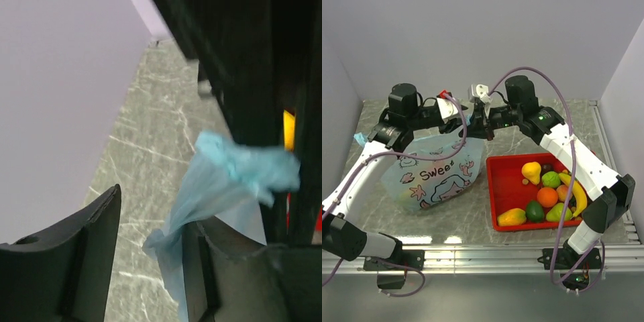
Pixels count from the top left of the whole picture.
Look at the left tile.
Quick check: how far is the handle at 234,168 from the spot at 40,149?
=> approx. 54.1 centimetres
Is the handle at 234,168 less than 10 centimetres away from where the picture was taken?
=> yes
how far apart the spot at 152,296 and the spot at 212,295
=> approx. 46.5 centimetres
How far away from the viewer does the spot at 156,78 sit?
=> approx. 74.0 centimetres
